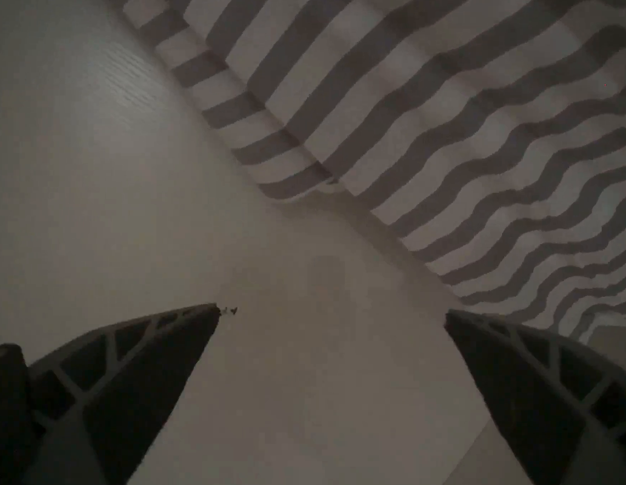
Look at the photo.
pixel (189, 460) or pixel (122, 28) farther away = Pixel (189, 460)
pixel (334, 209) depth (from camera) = 336 millimetres
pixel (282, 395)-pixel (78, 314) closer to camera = Pixel (78, 314)
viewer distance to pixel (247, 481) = 375 millimetres
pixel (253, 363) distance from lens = 346 millimetres
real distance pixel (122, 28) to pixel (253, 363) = 319 millimetres
